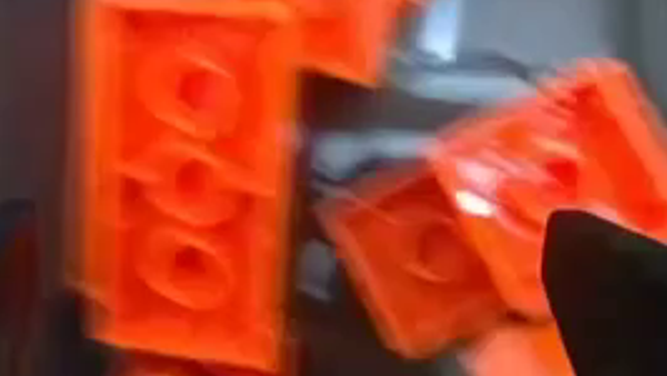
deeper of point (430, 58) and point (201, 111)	point (430, 58)
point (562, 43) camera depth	0.19 meters
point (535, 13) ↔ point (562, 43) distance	0.01 meters
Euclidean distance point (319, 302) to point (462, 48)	0.07 meters
